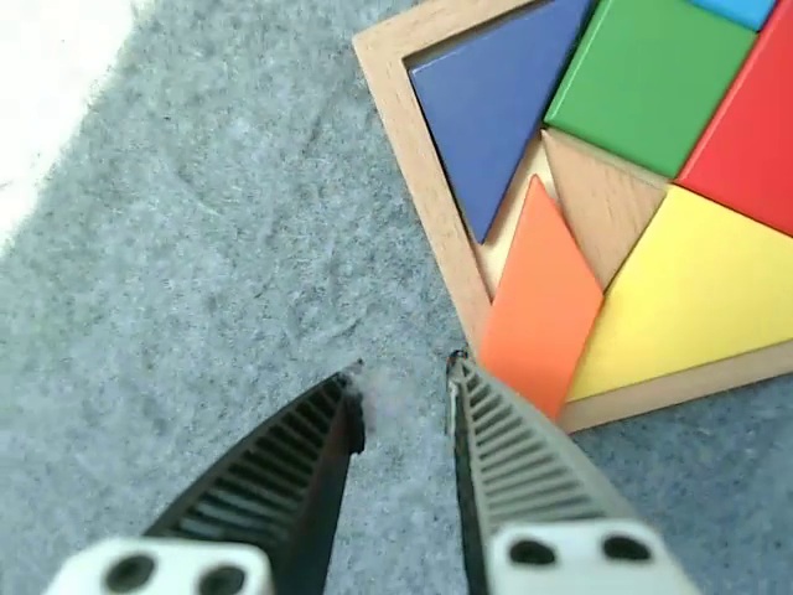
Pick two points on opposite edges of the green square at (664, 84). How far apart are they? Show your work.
Physical size ≈ 3.5 cm
Edges: (579, 43), (714, 108)
Size in the image = sqrt((714 - 579)^2 + (108 - 43)^2) = 150 px
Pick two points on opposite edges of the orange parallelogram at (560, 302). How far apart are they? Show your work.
Physical size ≈ 2.7 cm
Edges: (499, 283), (598, 314)
Size in the image = sqrt((598 - 499)^2 + (314 - 283)^2) = 104 px
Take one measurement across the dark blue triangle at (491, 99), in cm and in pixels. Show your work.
Physical size ≈ 3.4 cm
Edges: (413, 64), (539, 122)
Size in the image = sqrt((539 - 413)^2 + (122 - 64)^2) = 139 px
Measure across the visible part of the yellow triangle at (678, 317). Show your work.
Physical size ≈ 4.0 cm
Edges: (610, 287), (751, 350)
Size in the image = sqrt((751 - 610)^2 + (350 - 287)^2) = 154 px
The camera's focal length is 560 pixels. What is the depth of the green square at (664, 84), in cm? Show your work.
Depth = focal length * physical size / size in the image = 560 * 3.5 / 150 = 13.1 cm
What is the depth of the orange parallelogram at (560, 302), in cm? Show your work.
Depth = focal length * physical size / size in the image = 560 * 2.7 / 104 = 14.5 cm
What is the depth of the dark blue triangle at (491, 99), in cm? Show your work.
Depth = focal length * physical size / size in the image = 560 * 3.4 / 139 = 13.7 cm
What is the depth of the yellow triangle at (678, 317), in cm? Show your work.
Depth = focal length * physical size / size in the image = 560 * 4.0 / 154 = 14.5 cm
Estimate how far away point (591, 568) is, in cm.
7.1
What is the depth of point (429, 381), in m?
0.170
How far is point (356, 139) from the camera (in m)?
0.152
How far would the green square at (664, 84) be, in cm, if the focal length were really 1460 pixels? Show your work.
Depth = focal length * physical size / size in the image = 1460 * 3.5 / 150 = 34.1 cm
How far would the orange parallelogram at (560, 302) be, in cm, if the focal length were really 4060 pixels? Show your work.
Depth = focal length * physical size / size in the image = 4060 * 2.7 / 104 = 105.4 cm
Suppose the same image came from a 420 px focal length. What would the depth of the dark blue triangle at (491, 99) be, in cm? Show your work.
Depth = focal length * physical size / size in the image = 420 * 3.4 / 139 = 10.3 cm
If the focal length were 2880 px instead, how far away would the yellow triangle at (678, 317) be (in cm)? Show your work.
Depth = focal length * physical size / size in the image = 2880 * 4.0 / 154 = 74.8 cm
